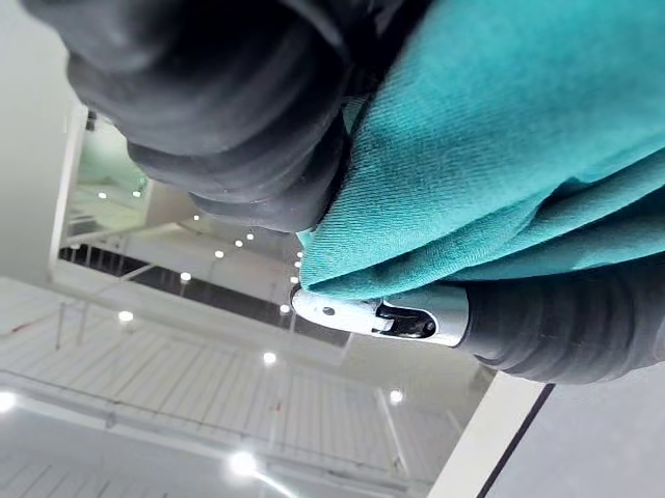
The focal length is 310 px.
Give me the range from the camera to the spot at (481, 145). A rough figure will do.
0.06 m
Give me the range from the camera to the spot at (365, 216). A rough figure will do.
0.07 m
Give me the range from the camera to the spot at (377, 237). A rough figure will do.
0.08 m
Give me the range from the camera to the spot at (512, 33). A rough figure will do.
0.05 m
